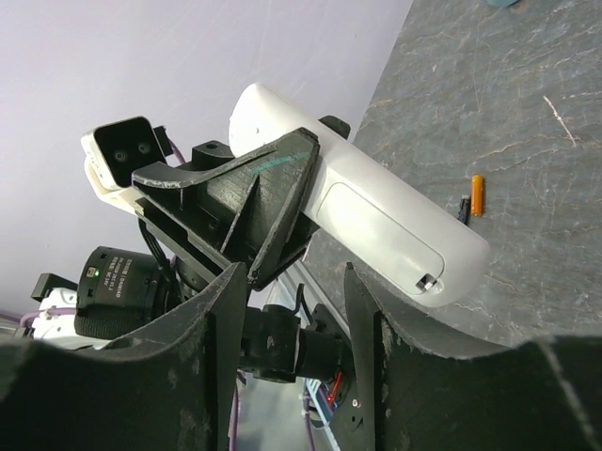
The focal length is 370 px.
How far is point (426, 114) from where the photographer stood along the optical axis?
498 millimetres

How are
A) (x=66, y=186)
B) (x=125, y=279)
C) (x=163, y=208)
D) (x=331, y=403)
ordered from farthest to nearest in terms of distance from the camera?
1. (x=66, y=186)
2. (x=331, y=403)
3. (x=125, y=279)
4. (x=163, y=208)

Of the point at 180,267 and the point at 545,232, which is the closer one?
the point at 180,267

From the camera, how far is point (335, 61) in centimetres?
67.6

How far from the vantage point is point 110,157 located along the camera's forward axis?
0.790 ft

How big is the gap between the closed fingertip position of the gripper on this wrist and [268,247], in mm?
31

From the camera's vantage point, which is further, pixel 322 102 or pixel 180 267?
pixel 322 102

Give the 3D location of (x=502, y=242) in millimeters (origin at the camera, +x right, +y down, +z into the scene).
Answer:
(189, 16, 339)

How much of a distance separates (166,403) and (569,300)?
0.31 metres

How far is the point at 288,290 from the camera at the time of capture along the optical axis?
72.5 centimetres

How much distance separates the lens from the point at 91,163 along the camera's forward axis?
24.8 cm

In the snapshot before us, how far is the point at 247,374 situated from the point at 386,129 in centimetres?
57.3

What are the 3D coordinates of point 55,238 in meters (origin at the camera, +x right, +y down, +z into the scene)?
(-0.434, 0.022, 0.649)

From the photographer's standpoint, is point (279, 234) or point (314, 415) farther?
point (314, 415)

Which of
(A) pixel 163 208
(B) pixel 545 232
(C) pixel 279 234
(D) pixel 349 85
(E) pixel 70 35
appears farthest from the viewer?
(D) pixel 349 85

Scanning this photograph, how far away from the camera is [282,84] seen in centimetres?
66.5

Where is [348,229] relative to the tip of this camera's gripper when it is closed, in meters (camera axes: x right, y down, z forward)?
(0.024, -0.017, 0.012)

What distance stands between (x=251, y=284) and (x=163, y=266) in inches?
4.66

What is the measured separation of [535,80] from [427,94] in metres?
0.17

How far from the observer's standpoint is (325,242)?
2.137 ft

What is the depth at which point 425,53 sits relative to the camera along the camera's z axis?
54.4 cm

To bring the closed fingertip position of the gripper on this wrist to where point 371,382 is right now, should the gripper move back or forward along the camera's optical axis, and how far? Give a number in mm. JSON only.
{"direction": "back", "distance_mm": 52}

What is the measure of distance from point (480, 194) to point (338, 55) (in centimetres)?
42.8

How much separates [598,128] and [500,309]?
16.7 cm

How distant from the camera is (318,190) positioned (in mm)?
165

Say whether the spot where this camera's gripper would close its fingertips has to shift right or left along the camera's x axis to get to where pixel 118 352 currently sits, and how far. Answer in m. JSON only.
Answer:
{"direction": "left", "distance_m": 0.029}

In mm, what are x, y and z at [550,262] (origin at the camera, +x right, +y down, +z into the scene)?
(204, 30, 295)
